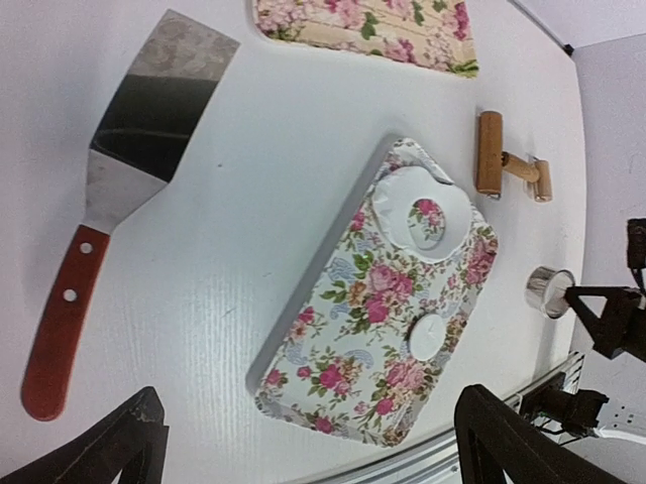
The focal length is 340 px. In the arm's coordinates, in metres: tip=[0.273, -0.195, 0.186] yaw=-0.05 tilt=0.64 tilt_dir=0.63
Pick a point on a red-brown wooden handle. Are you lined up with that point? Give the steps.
Red-brown wooden handle: pixel (50, 363)
Spot straight below the gripper: (197, 290)
Offset right in the image ≈ -0.100 m
Offset up in the image ≈ -0.017 m
Image right, in the arm's axes = (cos(yaw), sin(yaw)) = (cos(-0.05), sin(-0.05)) = (0.999, -0.050)
Image up, in the arm's axes = (-sin(yaw), cos(yaw)) = (0.050, 0.999)
Move = offset right × image right + offset up × image up = -0.100 × (0.999, -0.050) + (-0.017) × (0.050, 0.999) = (-0.101, -0.012) m
New position = tip + move = (0.273, -0.195) + (-0.101, -0.012) = (0.172, -0.207) m
Distance to move = √((-0.101)² + (-0.012)²) = 0.102 m
Lined up (within 0.02 m)? 0.102 ≥ 0.02, so no
